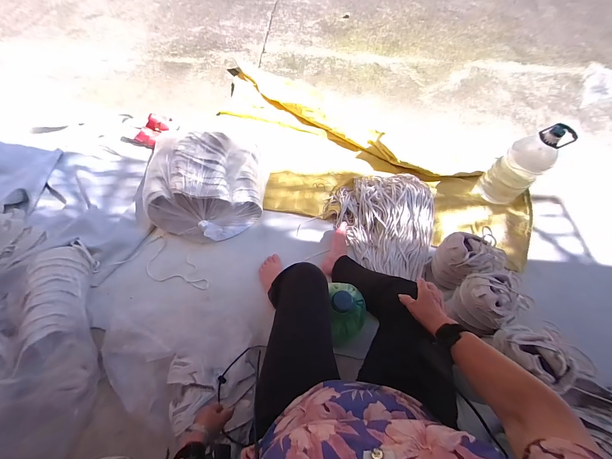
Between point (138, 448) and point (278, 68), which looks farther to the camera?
point (278, 68)

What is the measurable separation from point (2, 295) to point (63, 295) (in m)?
0.200

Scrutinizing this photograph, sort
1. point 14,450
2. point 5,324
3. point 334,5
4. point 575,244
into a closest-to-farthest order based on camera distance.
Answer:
point 14,450, point 5,324, point 575,244, point 334,5

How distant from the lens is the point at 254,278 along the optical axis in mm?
1004

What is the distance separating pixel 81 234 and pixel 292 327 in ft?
3.060

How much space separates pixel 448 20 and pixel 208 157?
236.4 centimetres

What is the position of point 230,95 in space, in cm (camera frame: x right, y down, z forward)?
(-42.3, -74.9, 147.8)

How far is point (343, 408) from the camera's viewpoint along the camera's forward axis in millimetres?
386

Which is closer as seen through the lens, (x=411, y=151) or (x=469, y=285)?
(x=469, y=285)

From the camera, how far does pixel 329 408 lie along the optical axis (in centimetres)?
38.7

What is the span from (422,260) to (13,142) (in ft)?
5.961

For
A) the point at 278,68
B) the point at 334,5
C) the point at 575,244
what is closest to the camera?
the point at 575,244

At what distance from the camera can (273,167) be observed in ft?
4.048

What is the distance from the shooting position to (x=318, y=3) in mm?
2151

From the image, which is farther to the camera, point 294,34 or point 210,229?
point 294,34

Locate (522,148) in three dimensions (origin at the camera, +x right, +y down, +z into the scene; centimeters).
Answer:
(86.7, -32.5, 105.4)

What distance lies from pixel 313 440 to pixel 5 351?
1.026m

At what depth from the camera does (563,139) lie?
3.177 ft

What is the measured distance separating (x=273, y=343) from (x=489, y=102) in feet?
6.233

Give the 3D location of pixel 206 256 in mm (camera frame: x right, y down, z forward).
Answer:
(-381, 104, 1007)

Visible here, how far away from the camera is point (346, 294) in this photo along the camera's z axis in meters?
0.616

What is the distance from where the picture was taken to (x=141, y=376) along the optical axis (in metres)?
0.805

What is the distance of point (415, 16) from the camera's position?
83.12 inches
